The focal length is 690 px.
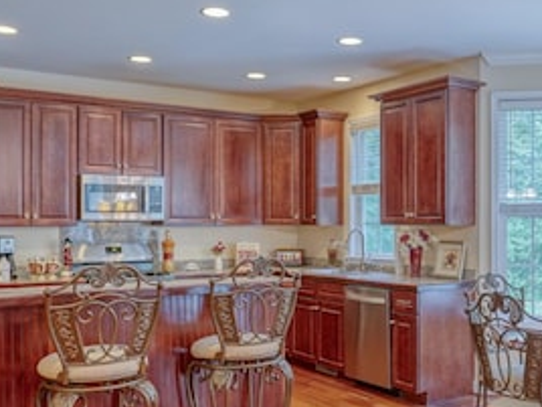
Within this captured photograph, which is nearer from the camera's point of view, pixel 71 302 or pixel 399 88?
pixel 71 302

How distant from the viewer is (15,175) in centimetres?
614

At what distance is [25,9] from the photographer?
4.65m

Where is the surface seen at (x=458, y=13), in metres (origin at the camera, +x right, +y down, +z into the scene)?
(1.21, -1.23, 4.35)

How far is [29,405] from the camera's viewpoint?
328cm

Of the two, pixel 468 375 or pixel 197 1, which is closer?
pixel 197 1

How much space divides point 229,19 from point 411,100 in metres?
1.73

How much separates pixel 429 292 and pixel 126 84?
3.63 meters

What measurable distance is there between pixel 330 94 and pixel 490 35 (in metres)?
2.58

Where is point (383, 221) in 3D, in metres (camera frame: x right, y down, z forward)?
(1.00, 0.16, 6.01)

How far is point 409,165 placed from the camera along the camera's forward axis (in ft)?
18.5

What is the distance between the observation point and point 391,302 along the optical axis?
5.27 metres

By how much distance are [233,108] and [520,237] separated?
11.3 ft

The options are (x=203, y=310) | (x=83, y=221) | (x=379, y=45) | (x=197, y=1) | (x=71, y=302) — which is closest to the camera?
(x=71, y=302)

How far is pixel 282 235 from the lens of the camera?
25.1 ft

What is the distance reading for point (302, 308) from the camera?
6372 mm

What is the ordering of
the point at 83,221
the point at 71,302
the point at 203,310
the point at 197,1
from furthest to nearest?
the point at 83,221, the point at 197,1, the point at 203,310, the point at 71,302

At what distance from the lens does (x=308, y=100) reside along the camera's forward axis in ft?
24.8

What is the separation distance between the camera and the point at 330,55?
558 cm

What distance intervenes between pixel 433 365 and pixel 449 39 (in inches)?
96.1

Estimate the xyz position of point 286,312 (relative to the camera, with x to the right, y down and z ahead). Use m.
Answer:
(0.08, 0.54, 3.42)

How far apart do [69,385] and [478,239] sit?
135 inches
